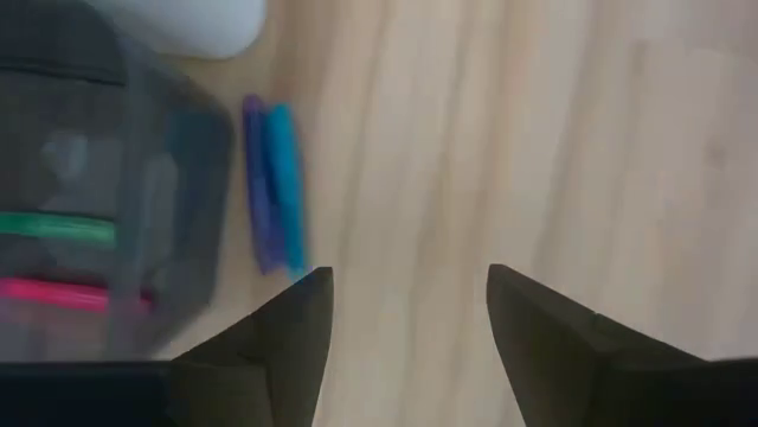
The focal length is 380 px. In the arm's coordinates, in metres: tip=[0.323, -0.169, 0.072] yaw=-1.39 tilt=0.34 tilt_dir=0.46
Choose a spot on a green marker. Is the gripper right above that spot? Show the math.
Green marker: pixel (43, 225)
Where the gripper would land: (413, 245)
Offset right in the image: about -0.196 m
Offset up in the image: about 0.009 m
Image right, in the arm's axes = (cos(yaw), sin(yaw)) = (cos(-1.39), sin(-1.39)) = (0.180, -0.984)
Image up, in the arm's axes = (-sin(yaw), cos(yaw)) = (0.984, 0.180)
Move = offset right * image right + offset up * image up = -0.196 * (0.180, -0.984) + 0.009 * (0.984, 0.180) = (-0.026, 0.194) m
Target = tip + move = (0.323, -0.169) + (-0.026, 0.194) = (0.297, 0.025) m
Length of the move = sqrt((-0.026)^2 + 0.194^2) = 0.196 m
Lined up (within 0.02 m)? 0.196 >= 0.02, so no
